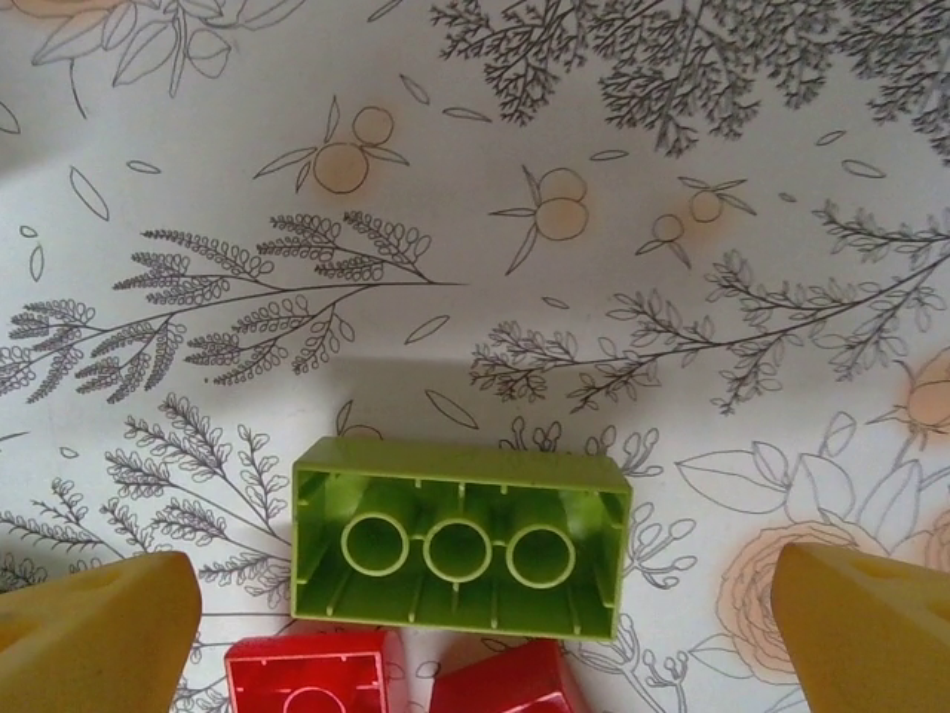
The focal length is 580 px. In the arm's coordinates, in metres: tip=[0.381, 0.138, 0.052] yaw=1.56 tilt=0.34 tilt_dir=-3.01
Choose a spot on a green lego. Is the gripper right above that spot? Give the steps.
Green lego: at (466, 538)
Spot straight below the gripper: (490, 528)
Error right in the picture ≈ -0.005 m
Error up in the picture ≈ -0.005 m
Picture right, in the arm's axes = (cos(yaw), sin(yaw)) = (cos(1.56), sin(1.56)) = (0.011, 1.000)
Picture up, in the arm's axes = (-sin(yaw), cos(yaw)) = (-1.000, 0.011)
Move = error right * picture right + error up * picture up = -0.005 * (0.011, 1.000) + (-0.005) * (-1.000, 0.011) = (0.005, -0.005) m
New position = tip + move = (0.381, 0.138) + (0.005, -0.005) = (0.386, 0.133) m
Length of the move = sqrt(0.005^2 + (-0.005)^2) = 0.007 m
Lined up (within 0.02 m)? 0.007 < 0.02, so yes
